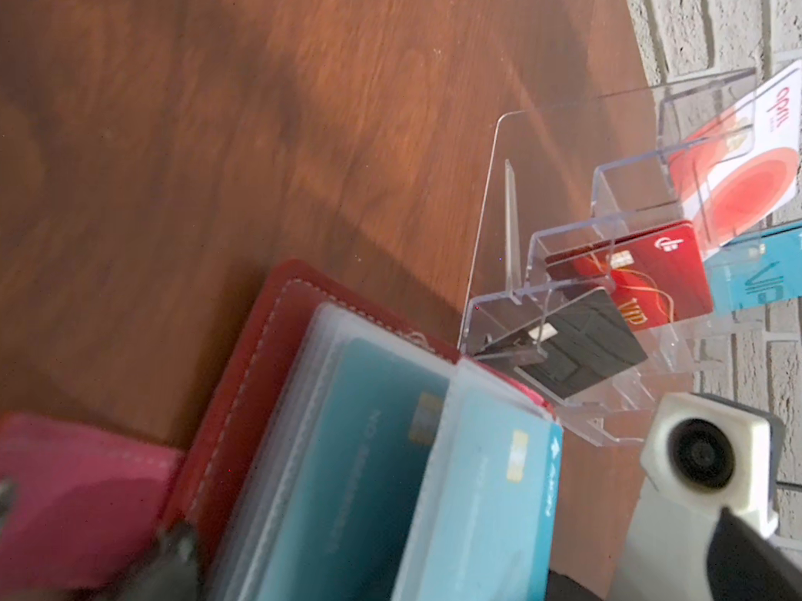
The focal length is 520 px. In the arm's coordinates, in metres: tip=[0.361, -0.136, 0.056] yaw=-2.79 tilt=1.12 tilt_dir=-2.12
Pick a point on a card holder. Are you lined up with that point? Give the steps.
Card holder: at (252, 376)
Spot straight below the gripper: (278, 503)
Error right in the picture ≈ -0.012 m
Error up in the picture ≈ 0.028 m
Picture right, in the arm's axes = (cos(yaw), sin(yaw)) = (cos(-2.79), sin(-2.79)) = (-0.939, -0.344)
Picture up, in the arm's axes = (-sin(yaw), cos(yaw)) = (0.344, -0.939)
Move = error right × picture right + error up × picture up = -0.012 × (-0.939, -0.344) + 0.028 × (0.344, -0.939) = (0.021, -0.022) m
Goal = tip + move = (0.361, -0.136) + (0.021, -0.022) = (0.382, -0.158) m
Length of the move = √(0.021² + (-0.022)²) = 0.030 m
Lined up (within 0.02 m)? 0.030 ≥ 0.02, so no
